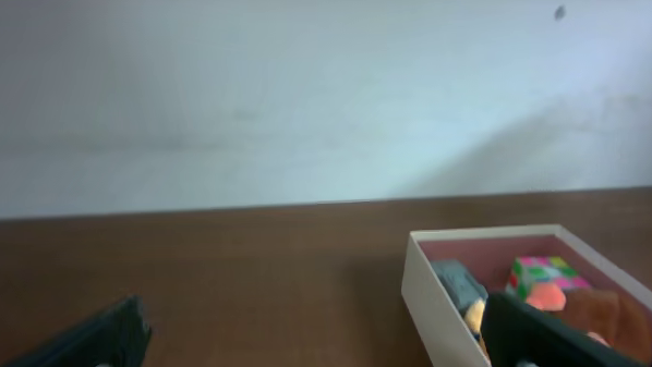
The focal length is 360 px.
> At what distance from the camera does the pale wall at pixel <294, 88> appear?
about 0.586 metres
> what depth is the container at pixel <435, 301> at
about 0.343 metres
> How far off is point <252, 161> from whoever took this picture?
about 0.625 metres
